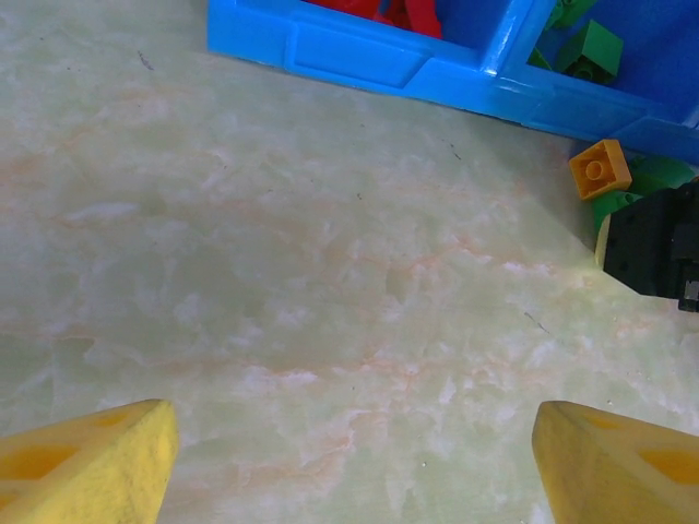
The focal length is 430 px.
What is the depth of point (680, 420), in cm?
28.2
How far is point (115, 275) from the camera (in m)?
0.20
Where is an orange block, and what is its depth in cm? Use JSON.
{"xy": [601, 169], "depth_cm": 29.8}
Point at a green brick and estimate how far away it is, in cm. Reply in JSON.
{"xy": [591, 57], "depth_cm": 30.2}
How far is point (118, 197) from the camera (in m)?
0.21
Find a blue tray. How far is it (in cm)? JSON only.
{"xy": [474, 70], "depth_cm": 23.6}
